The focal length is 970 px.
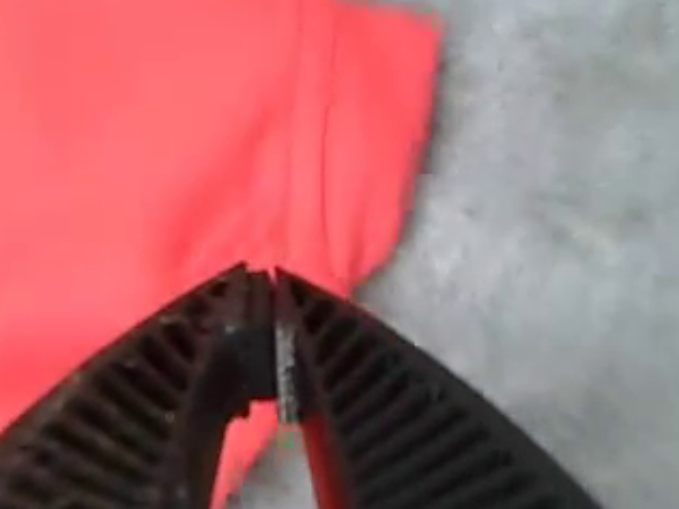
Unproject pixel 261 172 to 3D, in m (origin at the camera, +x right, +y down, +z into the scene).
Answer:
(-0.014, -0.014, 0.172)

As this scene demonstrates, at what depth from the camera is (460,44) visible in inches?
6.96

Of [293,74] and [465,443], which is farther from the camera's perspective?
[293,74]

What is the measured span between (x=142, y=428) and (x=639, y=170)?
0.12 meters

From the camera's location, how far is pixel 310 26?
16.6cm

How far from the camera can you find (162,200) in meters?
0.17

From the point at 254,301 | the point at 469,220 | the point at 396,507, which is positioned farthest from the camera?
the point at 469,220

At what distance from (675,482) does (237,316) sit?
13.7 cm

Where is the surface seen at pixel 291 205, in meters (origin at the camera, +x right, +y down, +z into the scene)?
(-0.009, -0.009, 0.172)

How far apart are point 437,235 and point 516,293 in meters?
0.02

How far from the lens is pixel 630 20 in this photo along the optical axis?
0.18 meters

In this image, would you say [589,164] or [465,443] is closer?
[465,443]

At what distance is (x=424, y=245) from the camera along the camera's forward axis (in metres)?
0.19

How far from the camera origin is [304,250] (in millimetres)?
174

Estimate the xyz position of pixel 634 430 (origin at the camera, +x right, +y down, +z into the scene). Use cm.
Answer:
(6.3, 3.7, 21.5)

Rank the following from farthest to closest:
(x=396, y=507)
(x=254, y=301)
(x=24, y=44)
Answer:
(x=24, y=44), (x=254, y=301), (x=396, y=507)

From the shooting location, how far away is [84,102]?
0.17 m

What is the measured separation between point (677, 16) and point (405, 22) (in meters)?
0.05

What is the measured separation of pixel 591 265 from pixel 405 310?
0.04 meters

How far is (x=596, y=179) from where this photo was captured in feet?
0.62

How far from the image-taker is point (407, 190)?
182mm

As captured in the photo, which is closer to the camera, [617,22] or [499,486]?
[499,486]

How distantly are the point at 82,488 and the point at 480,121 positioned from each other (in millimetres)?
113
